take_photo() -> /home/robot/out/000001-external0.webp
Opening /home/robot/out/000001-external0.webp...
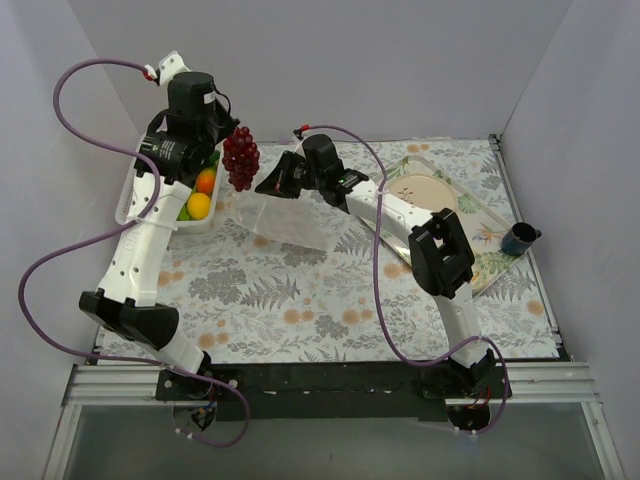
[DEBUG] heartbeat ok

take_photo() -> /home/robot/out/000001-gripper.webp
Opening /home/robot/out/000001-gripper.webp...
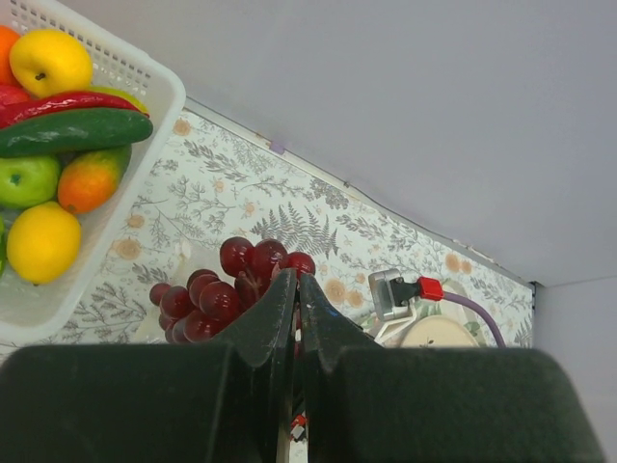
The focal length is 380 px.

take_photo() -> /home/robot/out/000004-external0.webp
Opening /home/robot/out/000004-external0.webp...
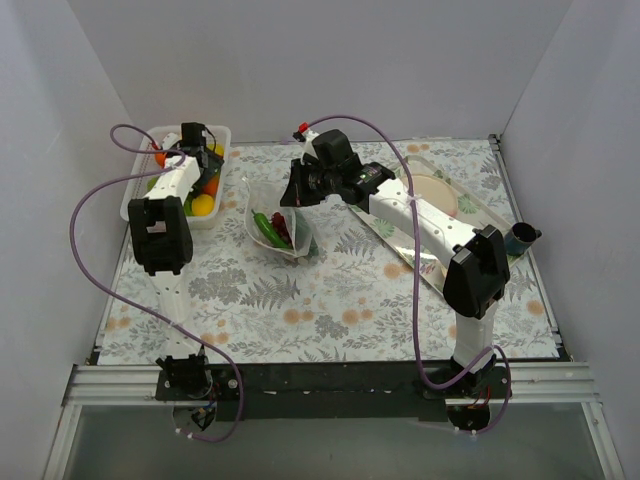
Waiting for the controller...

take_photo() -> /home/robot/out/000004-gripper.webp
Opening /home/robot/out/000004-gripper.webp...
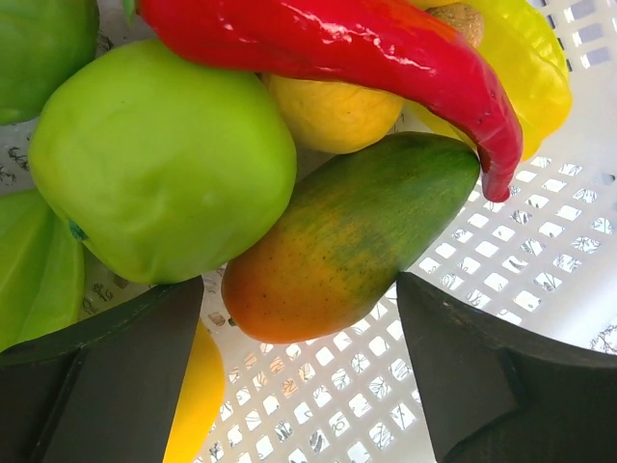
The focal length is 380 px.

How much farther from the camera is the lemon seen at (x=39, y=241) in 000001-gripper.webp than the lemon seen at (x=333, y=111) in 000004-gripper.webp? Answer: 0.284 meters
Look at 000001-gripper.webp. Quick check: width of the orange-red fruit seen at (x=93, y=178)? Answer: 0.055 meters
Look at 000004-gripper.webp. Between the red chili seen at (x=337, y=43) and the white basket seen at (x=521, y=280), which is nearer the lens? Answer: the red chili
